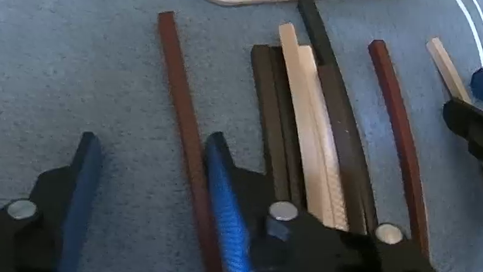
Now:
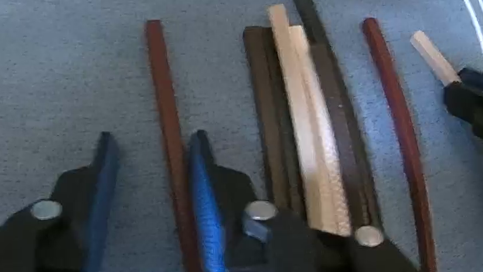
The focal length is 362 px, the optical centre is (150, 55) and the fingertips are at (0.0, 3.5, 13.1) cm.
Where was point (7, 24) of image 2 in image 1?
[3, 32]
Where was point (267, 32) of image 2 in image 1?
[276, 51]
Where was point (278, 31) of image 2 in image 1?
[288, 51]
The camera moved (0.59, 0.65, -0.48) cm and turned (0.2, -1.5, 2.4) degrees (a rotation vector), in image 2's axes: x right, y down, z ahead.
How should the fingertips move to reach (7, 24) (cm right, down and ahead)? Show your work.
Match in image 1: (3, 32)
Lens distortion: too large to triangulate
Depth by eye ≈ 14.5 cm
Right of the camera ≈ -6.1 cm
Down from the camera ≈ -1.3 cm
Offset = (right, down, depth) − fingertips = (-6.1, -1.3, 14.5) − (0.0, 3.5, 13.1) = (-6.1, -4.8, 1.4) cm
Between the fingers? no
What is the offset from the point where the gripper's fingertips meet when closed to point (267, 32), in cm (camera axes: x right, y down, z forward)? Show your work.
Match in image 1: (276, 51)
Lens distortion: too large to triangulate
Depth by eye ≈ 14.9 cm
Right of the camera ≈ 5.0 cm
Down from the camera ≈ -1.0 cm
Offset = (right, down, depth) − fingertips = (5.0, -1.0, 14.9) − (0.0, 3.5, 13.1) = (5.0, -4.5, 1.8) cm
Between the fingers? no
